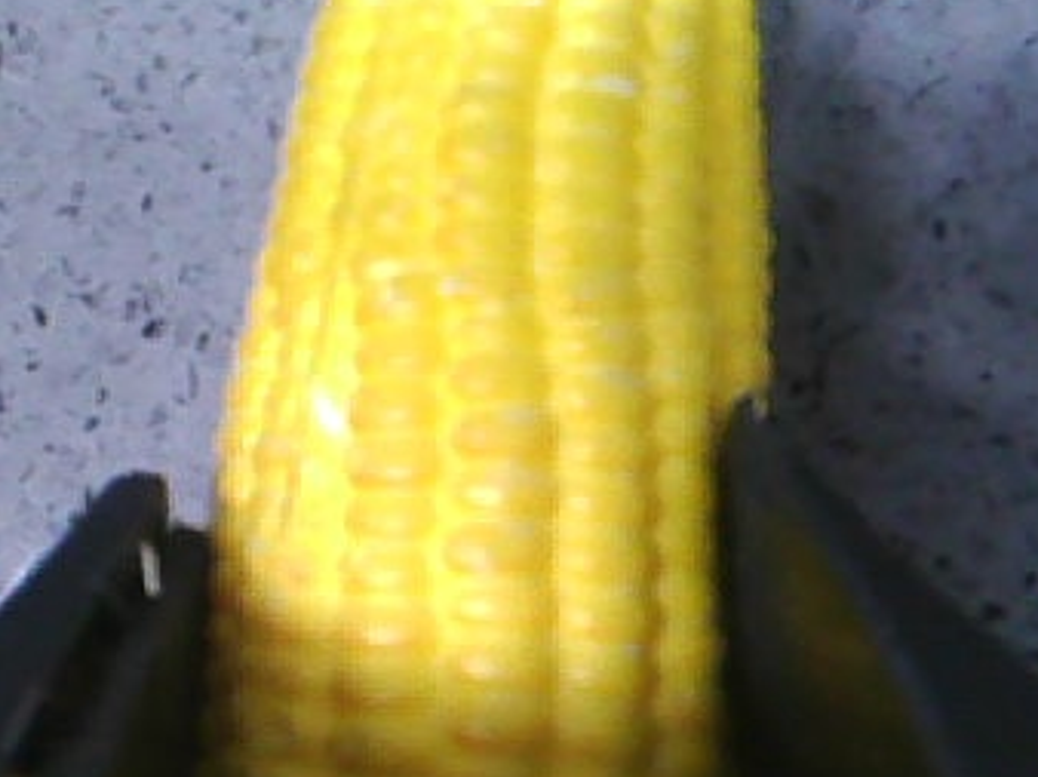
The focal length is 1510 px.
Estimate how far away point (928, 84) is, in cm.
15.8
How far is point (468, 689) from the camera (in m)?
0.095
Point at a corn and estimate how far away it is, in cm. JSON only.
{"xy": [502, 348], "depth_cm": 10.7}
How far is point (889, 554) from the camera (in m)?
0.091
